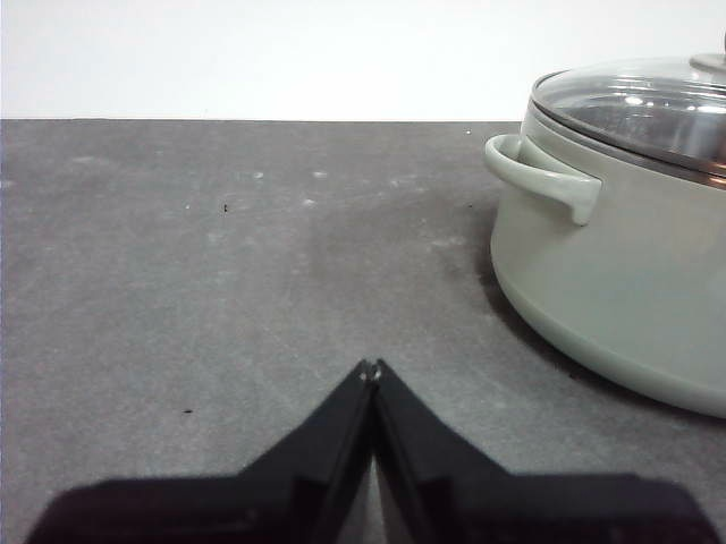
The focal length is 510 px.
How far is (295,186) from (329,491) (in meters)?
0.474

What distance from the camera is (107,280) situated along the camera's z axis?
36.7 cm

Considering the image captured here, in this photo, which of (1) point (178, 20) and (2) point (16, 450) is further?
(1) point (178, 20)

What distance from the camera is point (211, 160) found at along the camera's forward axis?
1.895 ft

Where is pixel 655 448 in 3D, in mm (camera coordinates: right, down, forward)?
(146, 91, 268)

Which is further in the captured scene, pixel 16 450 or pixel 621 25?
pixel 621 25

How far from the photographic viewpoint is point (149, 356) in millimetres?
304

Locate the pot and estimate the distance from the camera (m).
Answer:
(613,283), 0.257 m

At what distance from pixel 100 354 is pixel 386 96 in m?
0.549

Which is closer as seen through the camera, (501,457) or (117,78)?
(501,457)

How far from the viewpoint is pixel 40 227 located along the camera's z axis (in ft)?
1.396

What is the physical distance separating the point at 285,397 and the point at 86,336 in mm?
134

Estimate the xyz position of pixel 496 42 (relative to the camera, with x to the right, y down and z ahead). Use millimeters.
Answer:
(172, -318, 714)

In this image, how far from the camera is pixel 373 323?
34.3 centimetres

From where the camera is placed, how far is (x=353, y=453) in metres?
0.097

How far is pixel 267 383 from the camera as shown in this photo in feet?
0.955

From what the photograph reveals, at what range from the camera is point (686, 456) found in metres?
0.264

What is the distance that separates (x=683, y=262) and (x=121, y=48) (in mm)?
671
